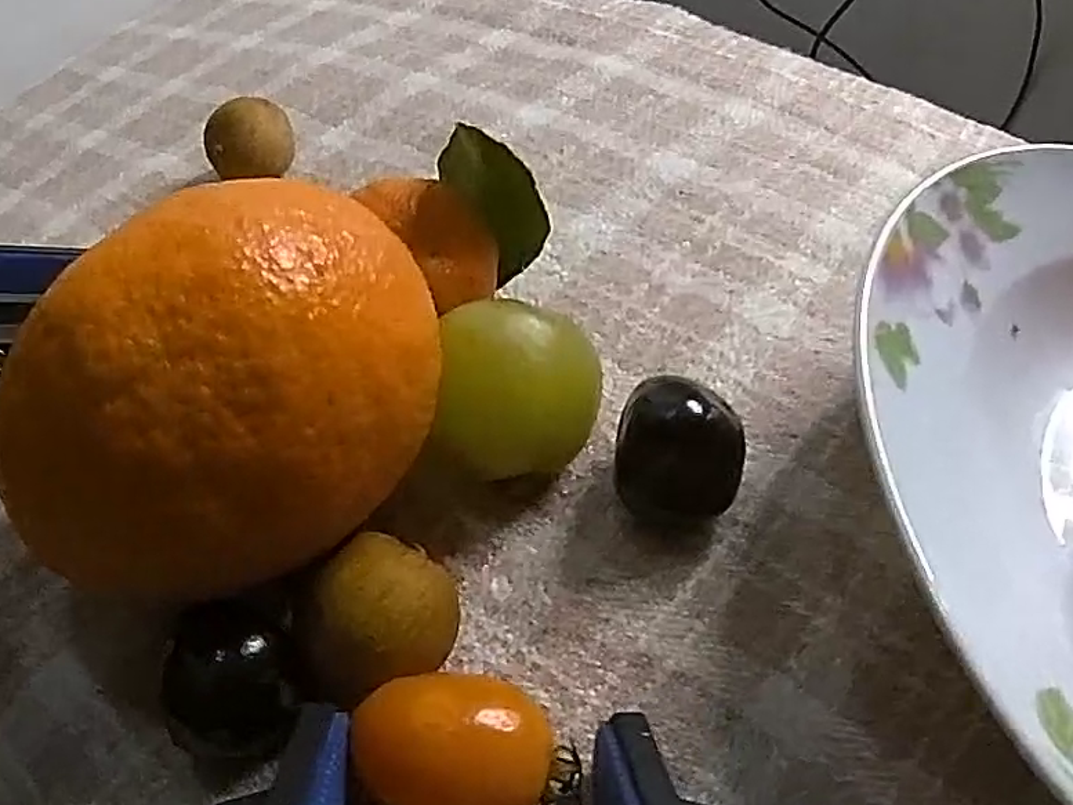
Tell me the width of the dark fruit at column 682, row 448 in the real world.
0.022 m

Estimate depth: the flowered plate.
0.128 m

